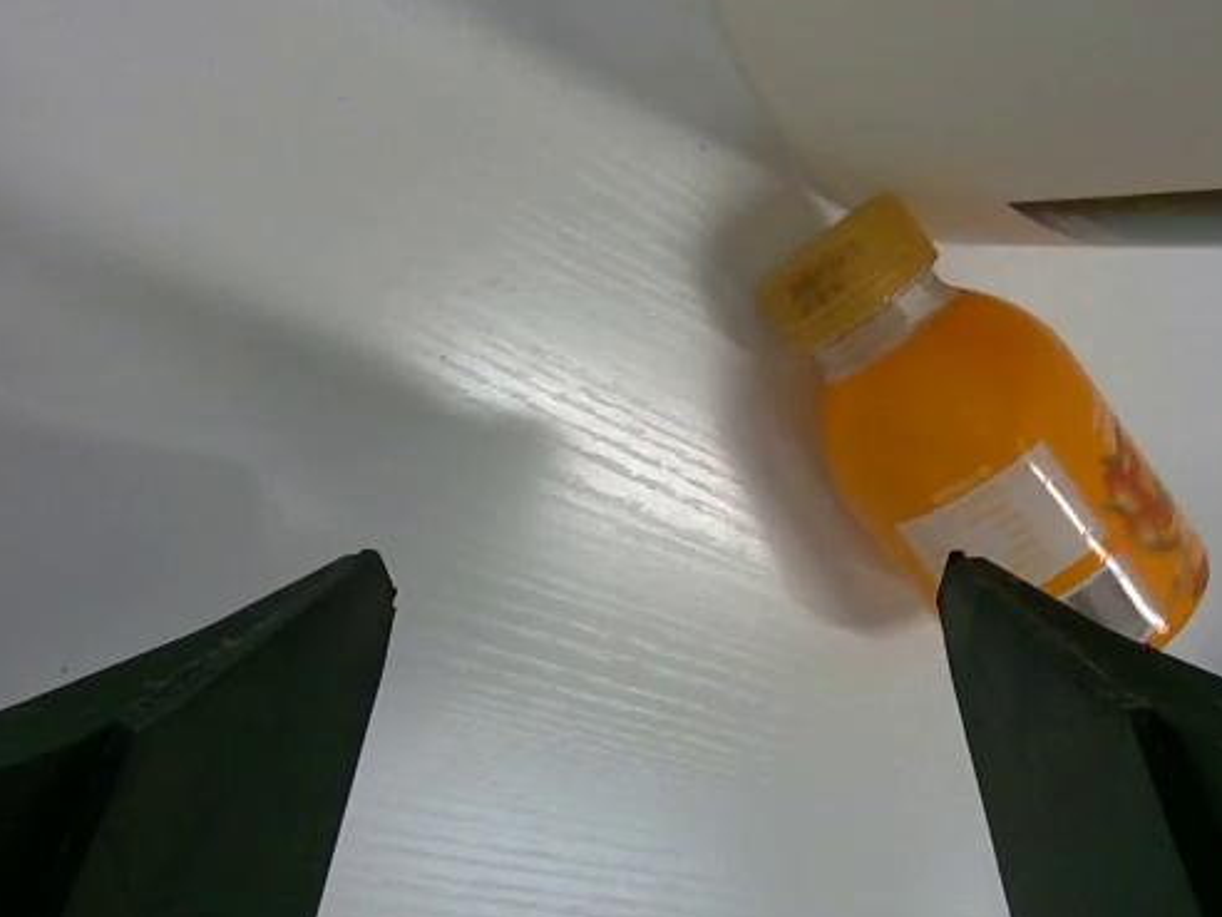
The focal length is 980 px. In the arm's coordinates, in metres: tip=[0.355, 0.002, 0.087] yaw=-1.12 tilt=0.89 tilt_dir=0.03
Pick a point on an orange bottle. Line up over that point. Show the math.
Orange bottle: pixel (974, 441)
Where the gripper would land: (512, 513)
Error right in the picture ≈ 0.085 m
Error up in the picture ≈ 0.017 m
Picture right, in the arm's axes = (cos(yaw), sin(yaw)) = (cos(-1.12), sin(-1.12)) = (0.436, -0.900)
Picture up, in the arm's axes = (-sin(yaw), cos(yaw)) = (0.900, 0.436)
Move = error right · picture right + error up · picture up = 0.085 · (0.436, -0.900) + 0.017 · (0.900, 0.436) = (0.052, -0.069) m
Goal = tip + move = (0.355, 0.002) + (0.052, -0.069) = (0.407, -0.067) m
Distance to move = √(0.052² + (-0.069)²) = 0.086 m
Lined up before moving (within 0.02 m)? 0.086 ≥ 0.02, so no
